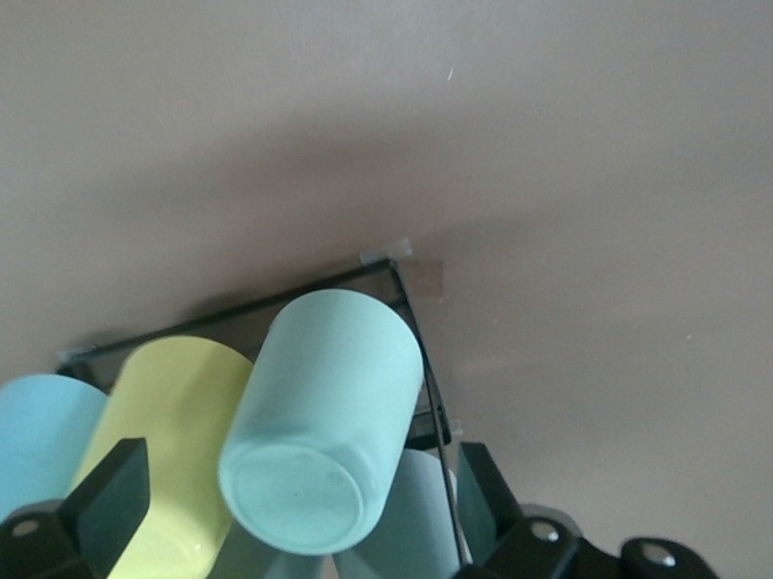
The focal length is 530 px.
check: width of the mint cup at (x=327, y=418) < 0.04 metres? (Y/N)
Answer: N
What's the end-to-end length of the mint cup at (x=327, y=418) (meters)? No need to be exact.
Answer: 0.10 metres
Which is farther from the spot the photo was taken from, the light blue cup at (x=7, y=458) or the mint cup at (x=327, y=418)?
Answer: the light blue cup
